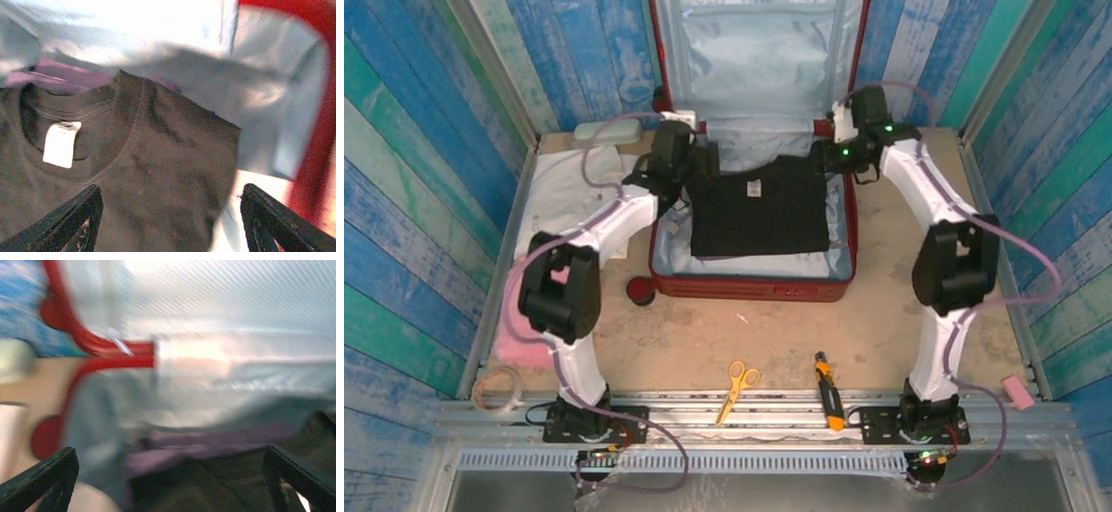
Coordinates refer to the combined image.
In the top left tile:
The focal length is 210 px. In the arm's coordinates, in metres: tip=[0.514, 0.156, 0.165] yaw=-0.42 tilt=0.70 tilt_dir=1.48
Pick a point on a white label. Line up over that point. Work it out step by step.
White label: pixel (61, 144)
Going straight down, the gripper lands at: (195, 180)
Gap right in the picture ≈ -0.134 m
Gap up in the picture ≈ 0.032 m
Picture right, in the arm's axes = (cos(yaw), sin(yaw)) = (cos(-0.42), sin(-0.42)) = (0.913, -0.408)
Picture up, in the arm's axes = (-sin(yaw), cos(yaw)) = (0.408, 0.913)
Move = gap right × picture right + gap up × picture up = -0.134 × (0.913, -0.408) + 0.032 × (0.408, 0.913) = (-0.109, 0.084) m
Goal = tip + move = (0.514, 0.156) + (-0.109, 0.084) = (0.405, 0.240) m
Length of the move = √((-0.109)² + 0.084²) = 0.138 m
Already lined up (within 0.02 m)? 0.138 ≥ 0.02, so no
